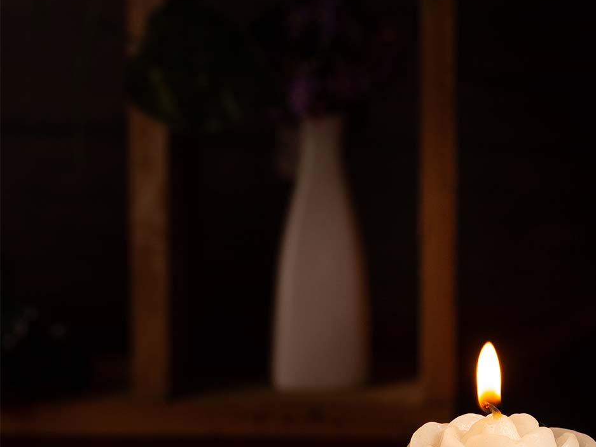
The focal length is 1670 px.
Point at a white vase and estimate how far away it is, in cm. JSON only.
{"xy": [320, 271], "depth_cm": 116.8}
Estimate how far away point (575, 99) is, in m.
1.329
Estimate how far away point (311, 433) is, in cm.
113.6
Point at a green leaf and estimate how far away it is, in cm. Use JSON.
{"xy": [194, 70], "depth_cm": 110.3}
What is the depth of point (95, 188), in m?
1.363
